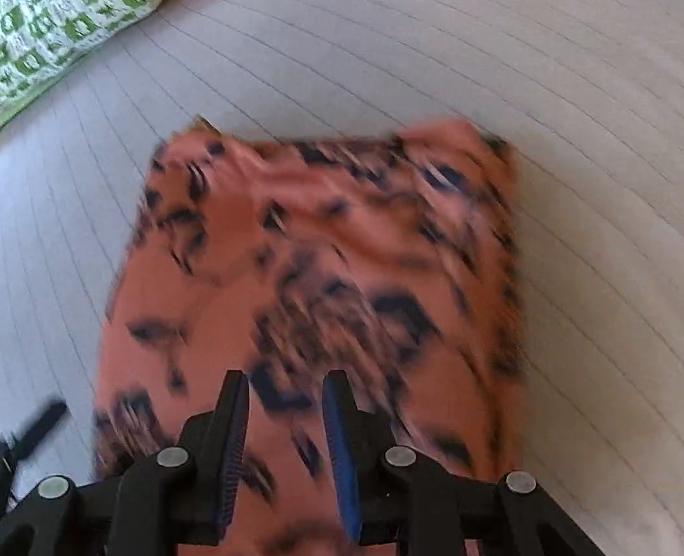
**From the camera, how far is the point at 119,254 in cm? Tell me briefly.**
It's roughly 27.5cm from the lens.

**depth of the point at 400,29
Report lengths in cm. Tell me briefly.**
Approximately 27.7cm.

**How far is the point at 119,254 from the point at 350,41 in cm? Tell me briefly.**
Estimated: 25.0cm.

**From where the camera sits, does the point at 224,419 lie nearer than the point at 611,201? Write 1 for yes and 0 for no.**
1

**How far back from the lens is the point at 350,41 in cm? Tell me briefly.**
Its depth is about 28.6cm.

